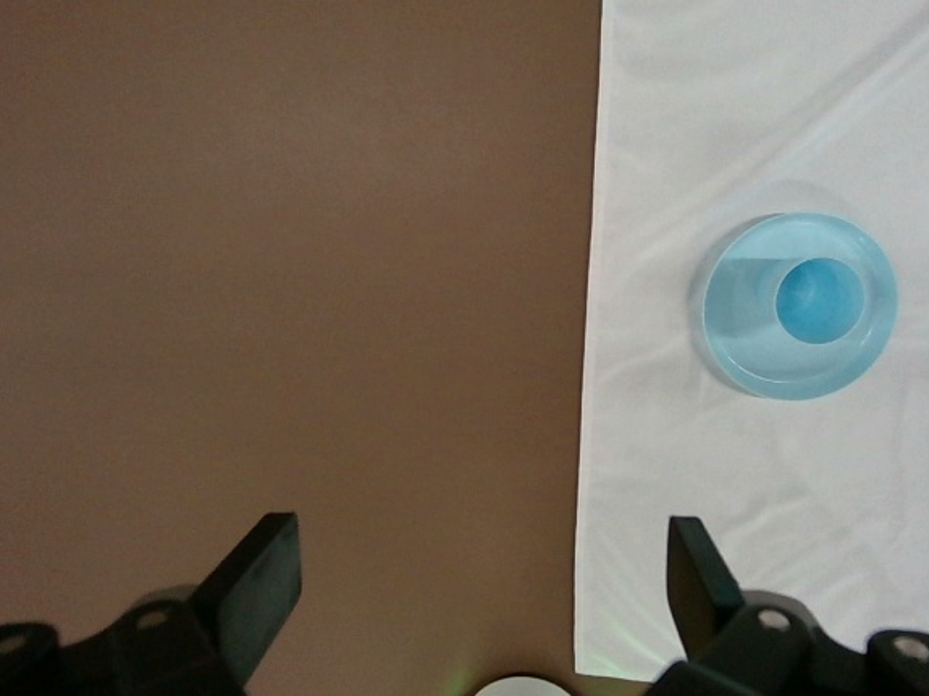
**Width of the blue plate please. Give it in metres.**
0.187

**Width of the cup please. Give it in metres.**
0.186

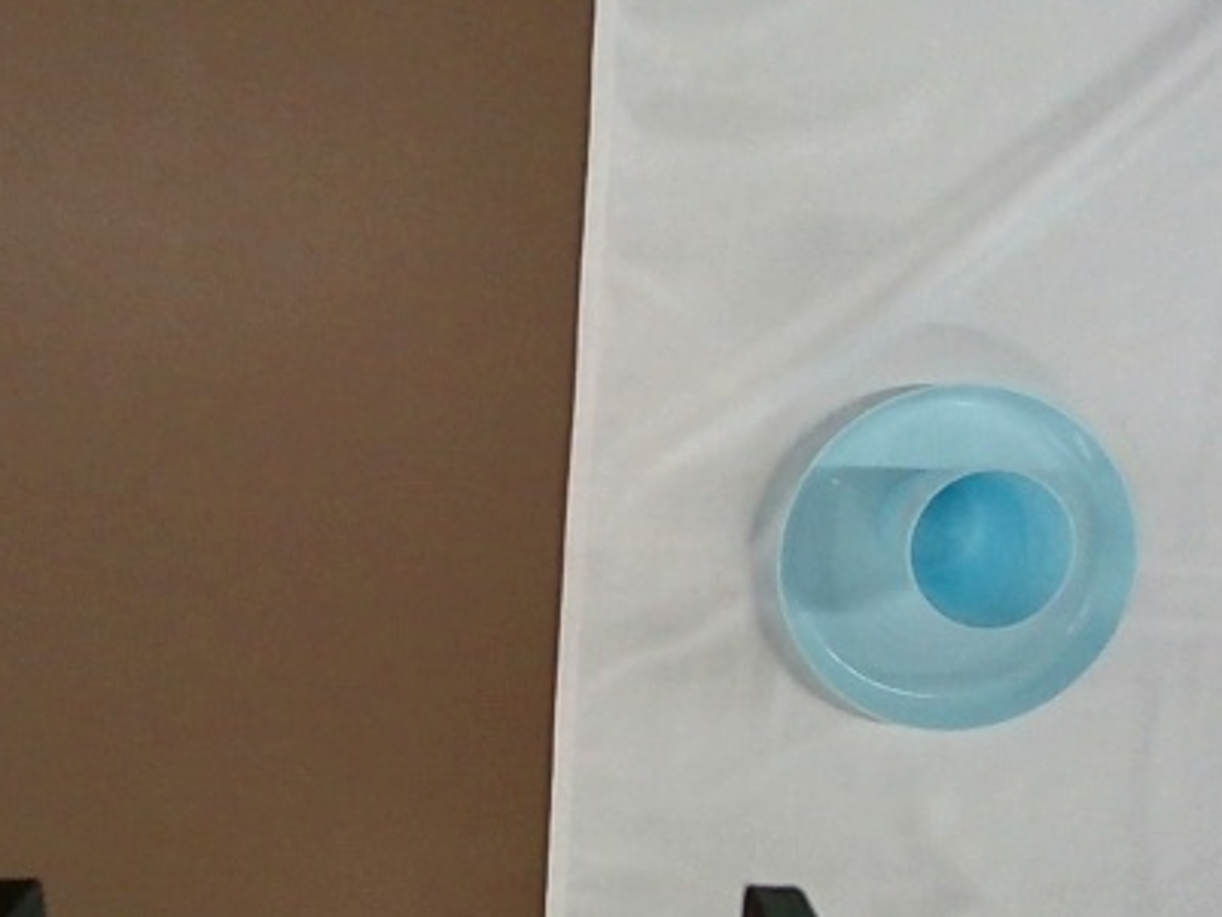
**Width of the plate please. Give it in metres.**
0.186

